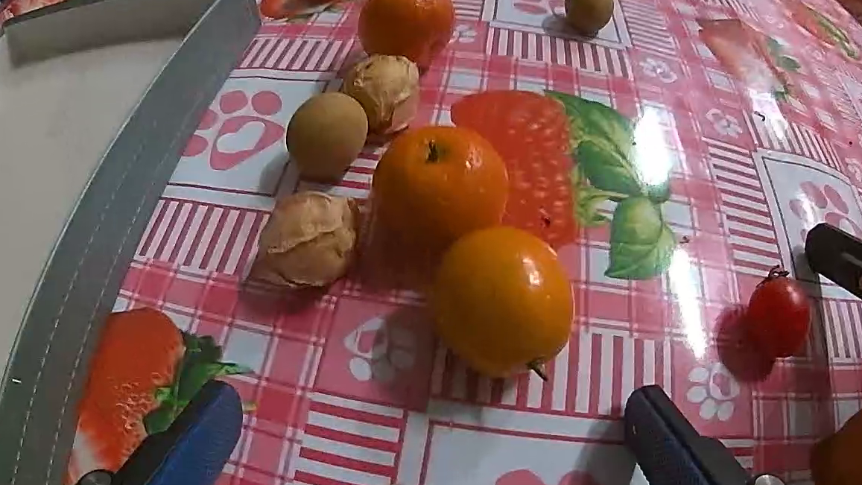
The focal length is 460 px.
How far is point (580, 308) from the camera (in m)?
0.127
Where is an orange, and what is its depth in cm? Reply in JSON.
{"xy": [502, 305], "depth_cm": 9.4}
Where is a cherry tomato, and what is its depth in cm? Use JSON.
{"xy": [780, 308], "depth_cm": 10.7}
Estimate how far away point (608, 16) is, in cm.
19.0
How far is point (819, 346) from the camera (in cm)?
11.7
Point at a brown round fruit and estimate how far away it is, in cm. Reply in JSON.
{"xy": [328, 127], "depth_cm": 13.5}
